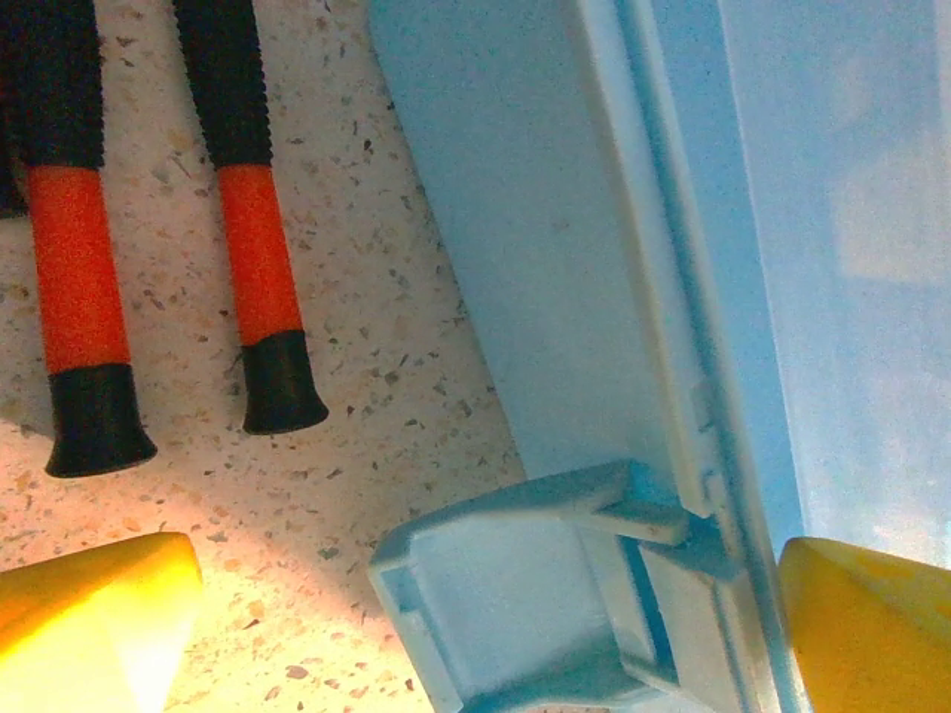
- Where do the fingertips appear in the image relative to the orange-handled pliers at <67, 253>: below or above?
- Below.
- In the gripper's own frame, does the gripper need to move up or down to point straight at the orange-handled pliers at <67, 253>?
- Up.
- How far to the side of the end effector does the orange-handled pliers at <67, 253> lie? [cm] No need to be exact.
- 7 cm to the left.
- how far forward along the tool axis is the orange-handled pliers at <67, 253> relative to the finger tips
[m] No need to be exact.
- About 0.02 m.
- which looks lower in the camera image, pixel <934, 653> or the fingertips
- Pixel <934, 653>.
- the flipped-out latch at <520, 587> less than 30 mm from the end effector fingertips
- Yes.
